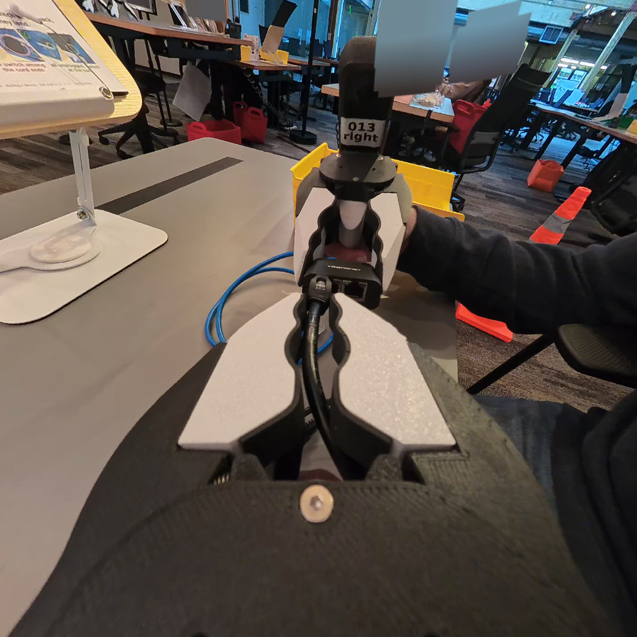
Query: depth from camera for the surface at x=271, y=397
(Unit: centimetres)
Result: About 7.4 cm from the camera.
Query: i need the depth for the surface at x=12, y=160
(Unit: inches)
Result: Looks like 79.1 in.
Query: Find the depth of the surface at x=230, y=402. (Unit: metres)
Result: 0.073 m or so.
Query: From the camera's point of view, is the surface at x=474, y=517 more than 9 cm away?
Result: no
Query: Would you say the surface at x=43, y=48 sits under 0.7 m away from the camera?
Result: yes
